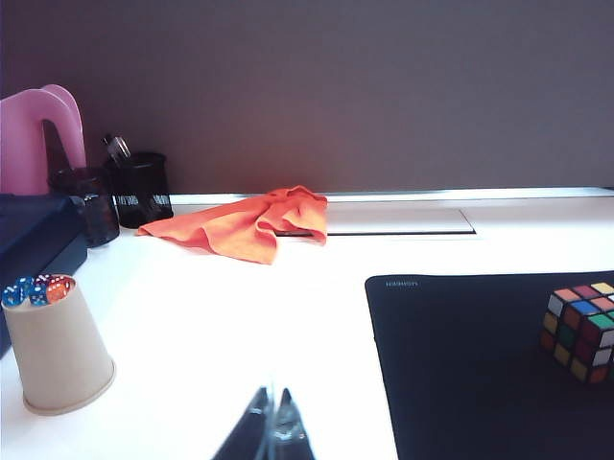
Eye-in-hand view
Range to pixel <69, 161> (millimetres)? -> 633 mm
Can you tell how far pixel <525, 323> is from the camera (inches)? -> 17.0 in
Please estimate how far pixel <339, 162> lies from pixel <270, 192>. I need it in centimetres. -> 12.8 cm
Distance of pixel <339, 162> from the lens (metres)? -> 0.713 m
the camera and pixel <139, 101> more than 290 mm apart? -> yes
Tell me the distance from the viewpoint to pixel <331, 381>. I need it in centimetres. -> 37.3 cm
